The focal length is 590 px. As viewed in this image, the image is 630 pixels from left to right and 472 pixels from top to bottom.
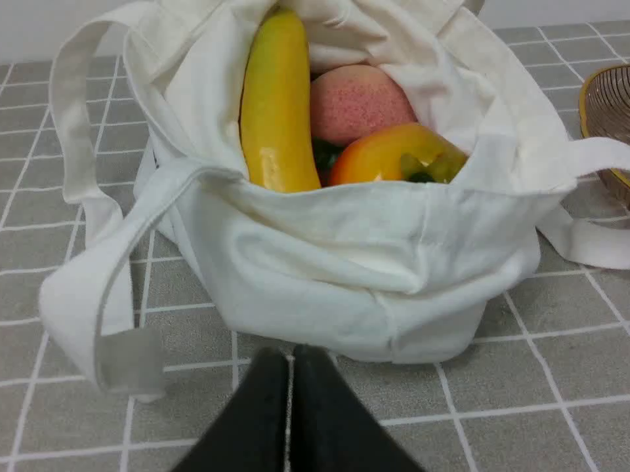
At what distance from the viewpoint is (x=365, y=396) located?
0.264 meters

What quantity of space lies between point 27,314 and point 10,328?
11mm

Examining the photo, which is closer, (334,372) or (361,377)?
(334,372)

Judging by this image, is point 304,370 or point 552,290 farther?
point 552,290

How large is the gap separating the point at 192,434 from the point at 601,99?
0.342m

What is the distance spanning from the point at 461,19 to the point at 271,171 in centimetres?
12.9

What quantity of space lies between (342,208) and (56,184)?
248mm

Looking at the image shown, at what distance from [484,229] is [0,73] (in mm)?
465

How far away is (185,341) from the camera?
0.944 feet

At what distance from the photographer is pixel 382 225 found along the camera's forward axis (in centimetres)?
22.9

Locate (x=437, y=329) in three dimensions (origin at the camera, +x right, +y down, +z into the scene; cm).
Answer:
(5.0, 3.9, 24.8)

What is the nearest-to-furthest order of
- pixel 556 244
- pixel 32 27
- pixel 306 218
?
pixel 306 218
pixel 556 244
pixel 32 27

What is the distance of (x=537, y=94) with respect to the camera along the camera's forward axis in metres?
0.292

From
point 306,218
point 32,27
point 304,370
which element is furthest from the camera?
point 32,27

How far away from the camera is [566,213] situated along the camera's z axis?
33.3 centimetres

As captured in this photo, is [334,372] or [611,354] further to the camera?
[611,354]

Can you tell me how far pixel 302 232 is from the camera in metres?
0.231

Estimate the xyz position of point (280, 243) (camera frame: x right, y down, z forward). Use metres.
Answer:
(-0.013, 0.003, 0.225)

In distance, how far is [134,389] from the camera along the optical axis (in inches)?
7.76

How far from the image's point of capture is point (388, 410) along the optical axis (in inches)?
10.21

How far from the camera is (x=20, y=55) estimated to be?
0.544 m

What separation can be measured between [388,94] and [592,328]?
15.2 cm

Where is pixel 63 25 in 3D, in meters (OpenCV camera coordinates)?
(-0.230, -0.193, 0.534)
